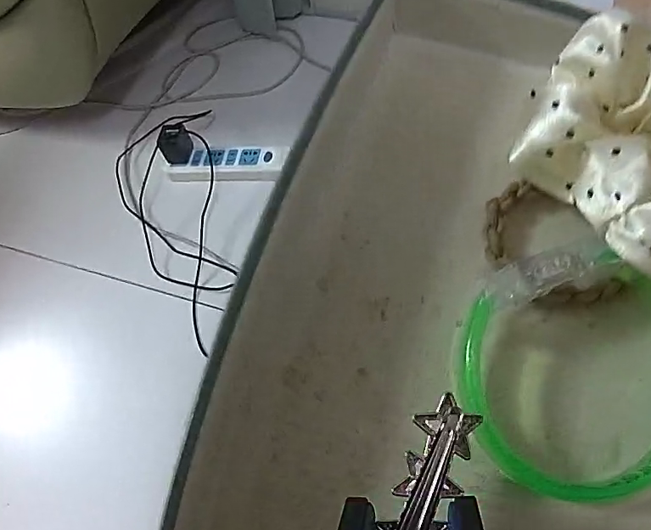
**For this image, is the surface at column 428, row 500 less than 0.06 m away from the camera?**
No

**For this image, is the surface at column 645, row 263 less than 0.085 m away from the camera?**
No

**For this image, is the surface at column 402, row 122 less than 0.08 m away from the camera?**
No

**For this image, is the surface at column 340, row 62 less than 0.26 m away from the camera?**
Yes

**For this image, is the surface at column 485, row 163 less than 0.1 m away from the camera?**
No

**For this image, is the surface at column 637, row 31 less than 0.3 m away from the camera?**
Yes

